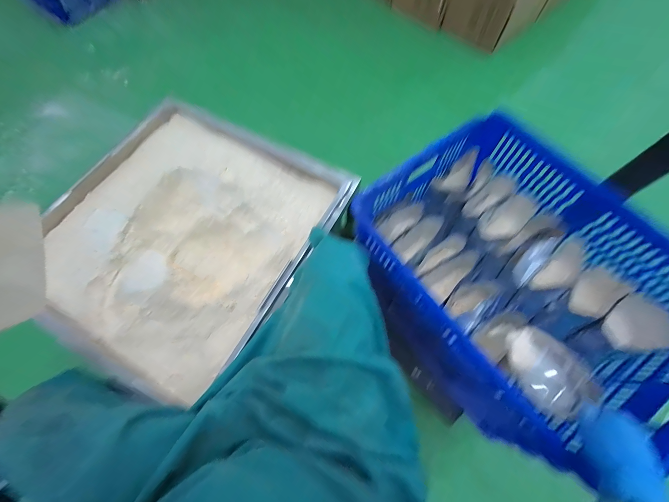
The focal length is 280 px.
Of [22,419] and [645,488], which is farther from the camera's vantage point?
[22,419]

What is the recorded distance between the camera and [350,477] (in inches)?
14.17

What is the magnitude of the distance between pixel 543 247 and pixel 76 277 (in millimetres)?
1196

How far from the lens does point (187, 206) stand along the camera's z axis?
0.734m

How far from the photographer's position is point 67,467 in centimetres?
41.4

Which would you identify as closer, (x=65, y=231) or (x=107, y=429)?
(x=107, y=429)

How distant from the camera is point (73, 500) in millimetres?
385

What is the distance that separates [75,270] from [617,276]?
1.345m

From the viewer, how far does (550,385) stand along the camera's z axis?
49.0 centimetres

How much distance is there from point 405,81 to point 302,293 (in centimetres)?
108.4

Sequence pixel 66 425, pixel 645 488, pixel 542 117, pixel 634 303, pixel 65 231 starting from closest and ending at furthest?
1. pixel 645 488
2. pixel 66 425
3. pixel 634 303
4. pixel 65 231
5. pixel 542 117

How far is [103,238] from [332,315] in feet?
2.556

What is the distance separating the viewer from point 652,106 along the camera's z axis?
910 millimetres

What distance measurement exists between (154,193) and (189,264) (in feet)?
0.639

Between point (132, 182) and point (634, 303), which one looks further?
point (132, 182)

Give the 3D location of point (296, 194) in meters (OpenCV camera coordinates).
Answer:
(-0.102, -0.151, 0.754)

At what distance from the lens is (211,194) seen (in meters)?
0.728

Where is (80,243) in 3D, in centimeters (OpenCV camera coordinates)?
(-71.0, -2.2, 79.6)

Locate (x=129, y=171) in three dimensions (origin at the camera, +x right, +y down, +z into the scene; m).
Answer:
(-0.593, -0.230, 0.822)

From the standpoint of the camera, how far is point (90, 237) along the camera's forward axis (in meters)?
0.806

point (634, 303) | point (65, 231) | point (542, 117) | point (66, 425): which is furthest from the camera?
point (542, 117)

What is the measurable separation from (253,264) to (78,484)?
46.5 cm

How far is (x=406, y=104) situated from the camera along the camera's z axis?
1.198m
